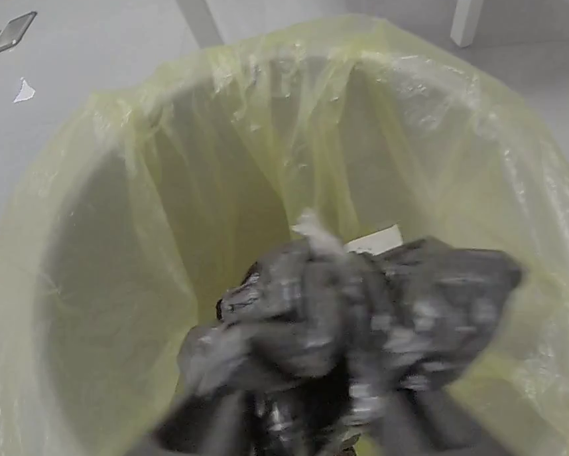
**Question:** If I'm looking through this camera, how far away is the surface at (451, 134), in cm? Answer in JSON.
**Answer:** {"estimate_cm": 14.7}

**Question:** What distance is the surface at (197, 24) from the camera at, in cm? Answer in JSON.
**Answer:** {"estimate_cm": 29.4}

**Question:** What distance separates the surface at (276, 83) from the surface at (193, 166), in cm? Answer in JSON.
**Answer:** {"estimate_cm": 6.2}

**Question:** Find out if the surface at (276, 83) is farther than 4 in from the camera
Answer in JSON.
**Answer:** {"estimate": true}

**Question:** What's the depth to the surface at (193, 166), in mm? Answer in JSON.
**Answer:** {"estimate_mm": 179}

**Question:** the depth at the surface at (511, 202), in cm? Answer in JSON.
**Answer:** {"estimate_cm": 13.1}

